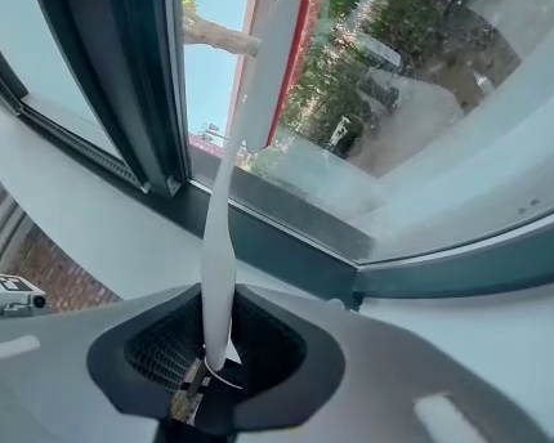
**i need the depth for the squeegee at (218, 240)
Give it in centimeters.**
9.6 centimeters.

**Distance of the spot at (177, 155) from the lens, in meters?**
0.363 meters.

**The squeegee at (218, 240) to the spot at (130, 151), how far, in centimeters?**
33.1 centimeters.

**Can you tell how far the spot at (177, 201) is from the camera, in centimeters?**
47.9 centimeters.

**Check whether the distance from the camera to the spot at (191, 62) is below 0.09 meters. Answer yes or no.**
No.

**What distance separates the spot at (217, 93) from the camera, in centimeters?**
24.9 centimeters.

